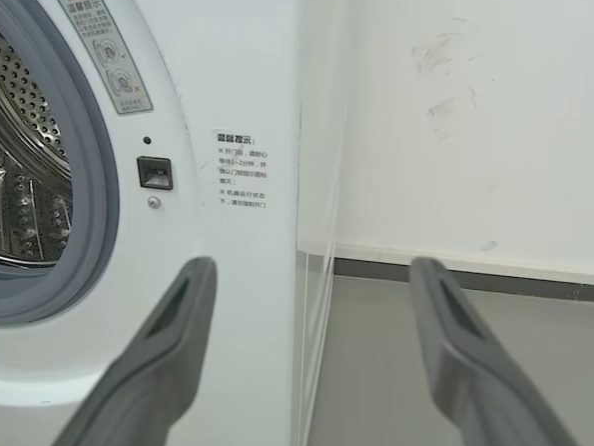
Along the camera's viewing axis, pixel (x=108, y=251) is 38.2 cm out.
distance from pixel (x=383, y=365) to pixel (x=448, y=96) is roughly 48.5 cm
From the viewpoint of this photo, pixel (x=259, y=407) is 41.1 cm away.
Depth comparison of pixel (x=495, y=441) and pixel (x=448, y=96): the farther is pixel (x=448, y=96).
